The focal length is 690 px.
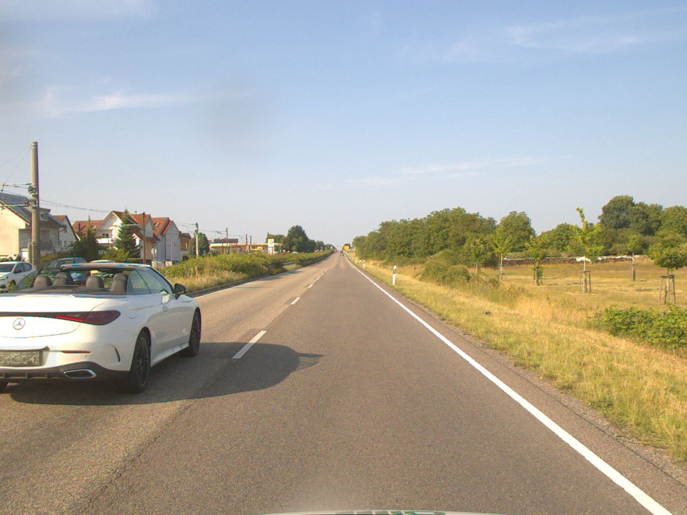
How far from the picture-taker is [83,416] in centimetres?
638

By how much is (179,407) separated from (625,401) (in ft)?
15.3

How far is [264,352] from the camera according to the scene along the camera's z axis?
36.8 ft

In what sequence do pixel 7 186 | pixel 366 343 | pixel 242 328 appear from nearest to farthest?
pixel 366 343 → pixel 242 328 → pixel 7 186

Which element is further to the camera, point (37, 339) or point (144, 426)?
point (144, 426)

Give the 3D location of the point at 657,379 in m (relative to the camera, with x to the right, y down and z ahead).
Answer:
(4.00, 1.48, 8.79)

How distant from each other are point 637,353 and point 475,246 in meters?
63.9

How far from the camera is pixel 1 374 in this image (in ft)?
18.3

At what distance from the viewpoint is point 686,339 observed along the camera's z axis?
13.8 m

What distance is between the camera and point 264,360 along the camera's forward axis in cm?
1037

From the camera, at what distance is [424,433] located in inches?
241

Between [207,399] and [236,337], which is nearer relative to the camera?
[207,399]

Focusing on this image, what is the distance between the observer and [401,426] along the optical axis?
6.40 metres

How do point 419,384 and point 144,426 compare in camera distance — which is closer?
point 144,426

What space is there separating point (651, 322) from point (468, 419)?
10490mm

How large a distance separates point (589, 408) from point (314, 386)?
314cm

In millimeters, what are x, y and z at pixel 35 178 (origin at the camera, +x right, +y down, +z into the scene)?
(-22708, -5553, 51495)

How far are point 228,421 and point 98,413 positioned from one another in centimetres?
119

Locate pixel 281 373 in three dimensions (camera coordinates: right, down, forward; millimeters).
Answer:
(-822, 1481, 9289)

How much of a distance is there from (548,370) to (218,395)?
4.49 meters

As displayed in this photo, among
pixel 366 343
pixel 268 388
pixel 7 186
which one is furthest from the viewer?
pixel 7 186

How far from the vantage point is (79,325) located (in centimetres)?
620

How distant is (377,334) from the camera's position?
14.1 meters
